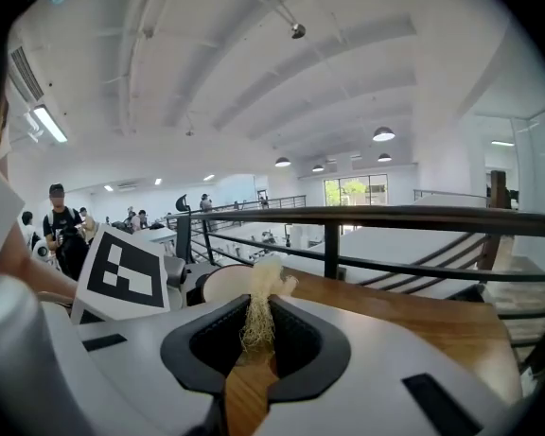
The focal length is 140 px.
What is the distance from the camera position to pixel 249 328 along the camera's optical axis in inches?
3.35

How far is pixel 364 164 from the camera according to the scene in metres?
4.639

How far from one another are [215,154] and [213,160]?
6.94 inches

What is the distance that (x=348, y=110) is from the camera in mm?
2981

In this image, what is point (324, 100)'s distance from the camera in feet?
9.219

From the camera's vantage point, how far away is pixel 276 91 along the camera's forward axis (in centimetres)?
257.2

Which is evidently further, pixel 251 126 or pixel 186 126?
pixel 251 126

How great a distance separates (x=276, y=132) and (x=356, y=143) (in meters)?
2.745

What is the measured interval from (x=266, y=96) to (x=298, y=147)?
2.419 metres

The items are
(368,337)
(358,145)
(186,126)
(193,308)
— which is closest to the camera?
(368,337)

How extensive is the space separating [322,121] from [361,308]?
14.804 feet

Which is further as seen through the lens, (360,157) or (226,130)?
(360,157)

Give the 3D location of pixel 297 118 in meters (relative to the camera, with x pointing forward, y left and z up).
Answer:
(3.466, -0.709, 2.690)

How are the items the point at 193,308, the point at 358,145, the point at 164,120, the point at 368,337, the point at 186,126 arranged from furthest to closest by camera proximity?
the point at 358,145 → the point at 186,126 → the point at 164,120 → the point at 193,308 → the point at 368,337

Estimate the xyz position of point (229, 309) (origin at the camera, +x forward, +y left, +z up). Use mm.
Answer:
(76, 26, -57)

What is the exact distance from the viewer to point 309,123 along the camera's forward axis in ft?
11.961

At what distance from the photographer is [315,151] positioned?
5.198 meters

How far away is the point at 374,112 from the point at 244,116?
10.972 ft

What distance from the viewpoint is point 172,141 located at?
2.999 meters

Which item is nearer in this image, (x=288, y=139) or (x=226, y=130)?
(x=226, y=130)

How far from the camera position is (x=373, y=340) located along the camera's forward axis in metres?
0.044

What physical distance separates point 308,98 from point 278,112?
2.669 feet

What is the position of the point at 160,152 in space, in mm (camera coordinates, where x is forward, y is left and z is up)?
(2925, 2861, 1736)
